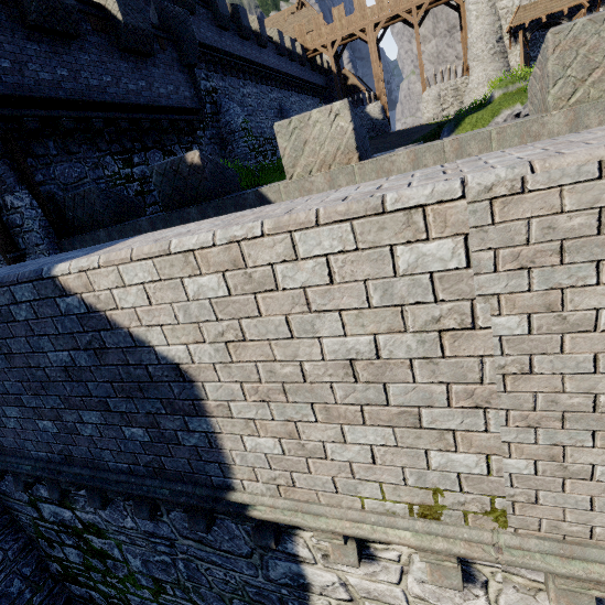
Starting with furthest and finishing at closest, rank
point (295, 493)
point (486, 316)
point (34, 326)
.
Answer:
point (34, 326) > point (295, 493) > point (486, 316)

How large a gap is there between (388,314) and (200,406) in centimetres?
192

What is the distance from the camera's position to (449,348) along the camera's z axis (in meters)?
2.16

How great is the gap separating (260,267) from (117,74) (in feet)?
38.9

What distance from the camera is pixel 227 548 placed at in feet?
16.6

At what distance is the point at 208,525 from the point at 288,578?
4.24 ft

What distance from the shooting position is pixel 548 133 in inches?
186

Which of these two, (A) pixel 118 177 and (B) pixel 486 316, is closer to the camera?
(B) pixel 486 316

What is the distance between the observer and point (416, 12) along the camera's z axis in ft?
102

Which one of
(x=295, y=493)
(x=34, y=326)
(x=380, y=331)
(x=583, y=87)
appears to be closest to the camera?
(x=380, y=331)

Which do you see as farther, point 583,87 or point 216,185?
point 216,185

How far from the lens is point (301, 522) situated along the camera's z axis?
3.50 meters

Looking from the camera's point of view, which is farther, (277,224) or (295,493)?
(295,493)

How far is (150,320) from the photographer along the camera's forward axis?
2.88 m

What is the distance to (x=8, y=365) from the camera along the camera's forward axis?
155 inches

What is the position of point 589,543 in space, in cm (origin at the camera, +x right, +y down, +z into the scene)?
(187, 157, 245)

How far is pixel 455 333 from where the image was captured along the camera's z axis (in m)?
2.11

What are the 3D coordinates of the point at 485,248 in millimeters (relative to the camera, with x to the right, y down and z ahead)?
(943, -284, 1856)

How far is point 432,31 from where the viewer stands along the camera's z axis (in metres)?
60.3

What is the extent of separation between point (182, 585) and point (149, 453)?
157 inches

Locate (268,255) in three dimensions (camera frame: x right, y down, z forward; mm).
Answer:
(-226, -312, 2271)

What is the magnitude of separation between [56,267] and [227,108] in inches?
852

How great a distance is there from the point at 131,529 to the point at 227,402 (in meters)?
4.59
